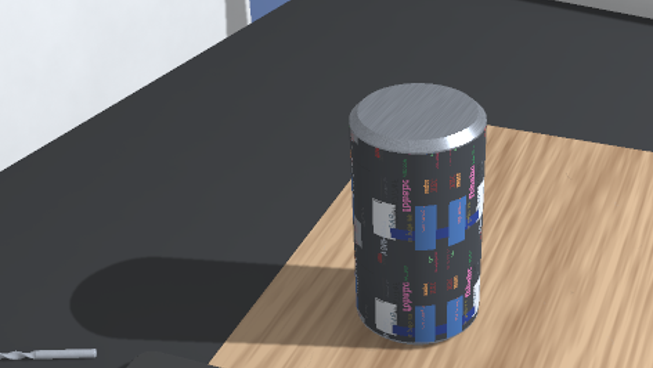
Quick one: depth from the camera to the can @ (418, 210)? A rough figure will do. 48 centimeters.
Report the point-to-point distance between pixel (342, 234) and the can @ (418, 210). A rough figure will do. 14 centimeters.
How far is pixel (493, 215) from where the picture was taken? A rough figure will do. 63 centimeters.
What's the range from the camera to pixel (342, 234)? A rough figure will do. 62 centimeters.
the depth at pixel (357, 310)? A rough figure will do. 55 centimeters.
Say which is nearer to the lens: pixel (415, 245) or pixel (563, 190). Pixel (415, 245).
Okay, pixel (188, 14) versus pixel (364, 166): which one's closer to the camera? Pixel (364, 166).
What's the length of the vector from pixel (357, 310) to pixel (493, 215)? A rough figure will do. 13 centimeters.
